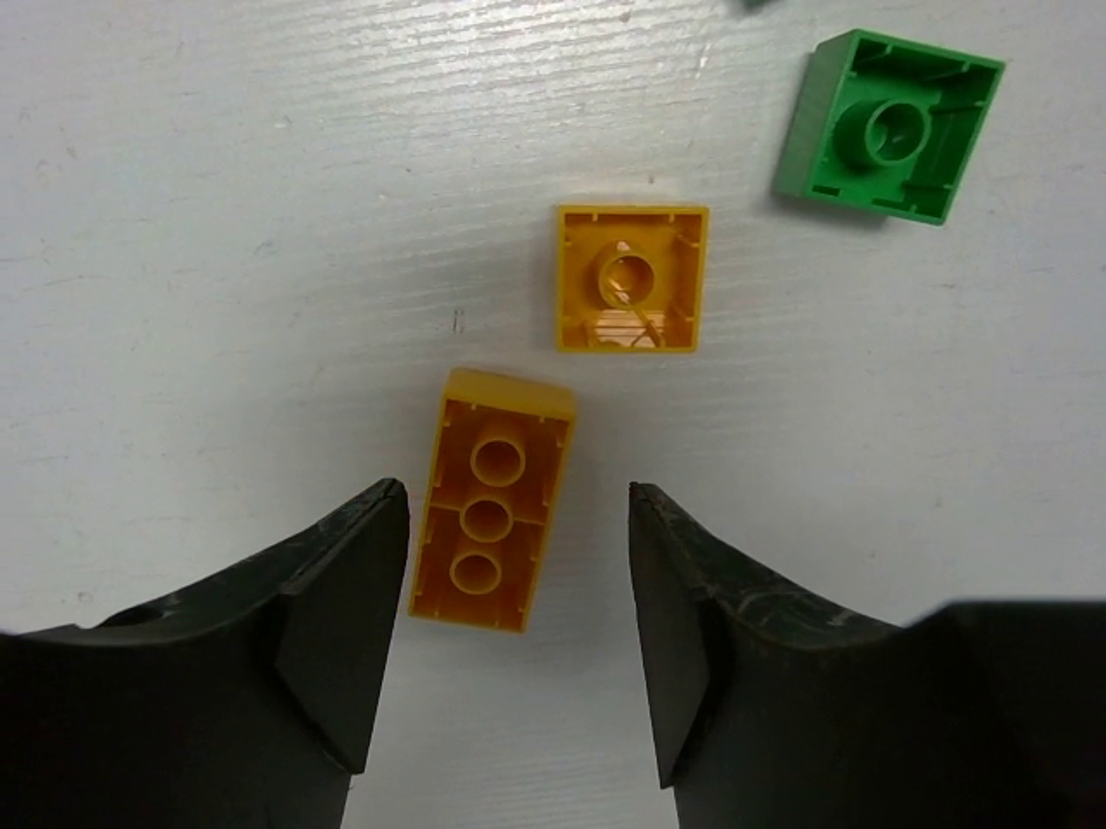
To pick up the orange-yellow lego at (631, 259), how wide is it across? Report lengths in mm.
approximately 31 millimeters
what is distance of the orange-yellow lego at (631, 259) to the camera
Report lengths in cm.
approximately 14.9 centimeters
